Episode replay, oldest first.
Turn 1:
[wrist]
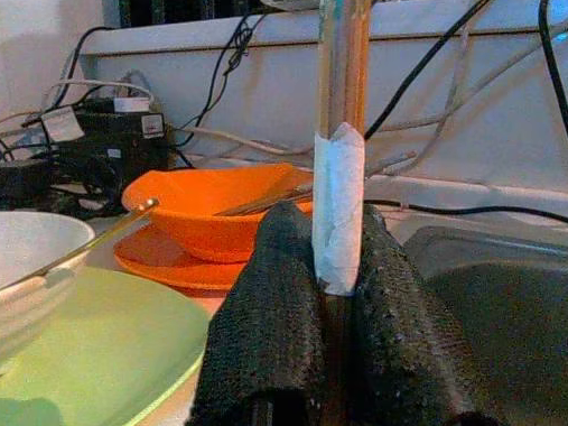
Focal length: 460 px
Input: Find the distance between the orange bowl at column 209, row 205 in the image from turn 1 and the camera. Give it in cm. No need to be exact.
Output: Maybe 44 cm.
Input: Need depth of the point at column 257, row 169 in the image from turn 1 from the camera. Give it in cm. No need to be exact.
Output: It's about 47 cm away.
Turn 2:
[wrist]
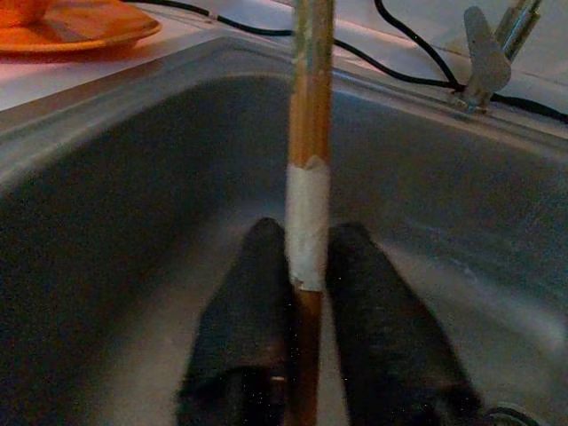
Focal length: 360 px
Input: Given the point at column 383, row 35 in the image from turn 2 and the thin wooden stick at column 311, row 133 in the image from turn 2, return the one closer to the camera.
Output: The thin wooden stick at column 311, row 133 in the image from turn 2 is closer.
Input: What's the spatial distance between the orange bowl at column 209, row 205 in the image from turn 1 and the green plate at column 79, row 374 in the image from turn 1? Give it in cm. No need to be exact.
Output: I get 23 cm.
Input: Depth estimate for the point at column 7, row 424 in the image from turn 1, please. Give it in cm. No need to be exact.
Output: Depth: 20 cm.
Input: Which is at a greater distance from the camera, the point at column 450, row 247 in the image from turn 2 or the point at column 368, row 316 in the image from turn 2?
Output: Probably the point at column 450, row 247 in the image from turn 2.
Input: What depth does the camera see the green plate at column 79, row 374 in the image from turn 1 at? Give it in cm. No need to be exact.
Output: About 23 cm.
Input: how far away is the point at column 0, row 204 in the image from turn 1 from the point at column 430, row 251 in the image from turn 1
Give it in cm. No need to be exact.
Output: Around 43 cm.
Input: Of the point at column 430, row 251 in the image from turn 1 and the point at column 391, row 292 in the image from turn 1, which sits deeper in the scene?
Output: The point at column 430, row 251 in the image from turn 1 is further.
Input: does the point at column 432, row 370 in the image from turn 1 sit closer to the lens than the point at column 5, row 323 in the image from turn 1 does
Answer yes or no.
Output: yes
